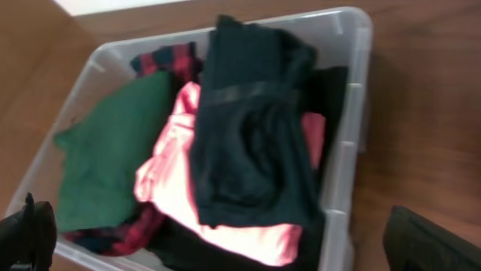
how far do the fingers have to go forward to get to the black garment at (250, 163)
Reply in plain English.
Counting only the direction the gripper points, the black garment at (250, 163) is ahead of the jaw tips by 5.1 inches.
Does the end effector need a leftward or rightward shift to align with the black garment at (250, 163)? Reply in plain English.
Relative to my fingers, the black garment at (250, 163) is on my right.
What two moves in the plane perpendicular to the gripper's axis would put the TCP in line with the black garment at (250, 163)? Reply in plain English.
To center the black garment at (250, 163) on the tool axis, the gripper moves 0.9 inches right and 2.5 inches down.
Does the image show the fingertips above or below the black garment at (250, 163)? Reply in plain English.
The fingertips appear below the black garment at (250, 163) in the image.
